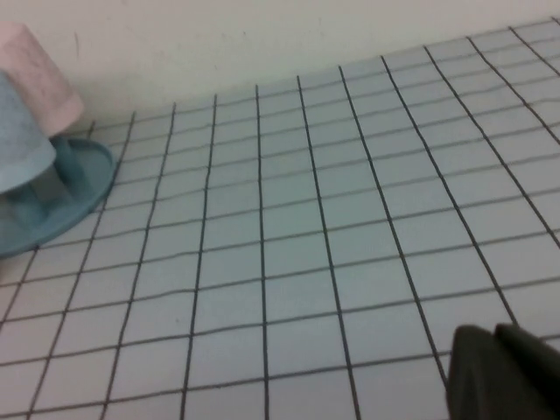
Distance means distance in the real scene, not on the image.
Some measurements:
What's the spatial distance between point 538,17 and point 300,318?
0.428 metres
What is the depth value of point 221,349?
0.294 metres
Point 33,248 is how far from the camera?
0.392 metres
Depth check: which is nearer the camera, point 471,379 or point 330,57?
Point 471,379
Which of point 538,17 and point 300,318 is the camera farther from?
Point 538,17
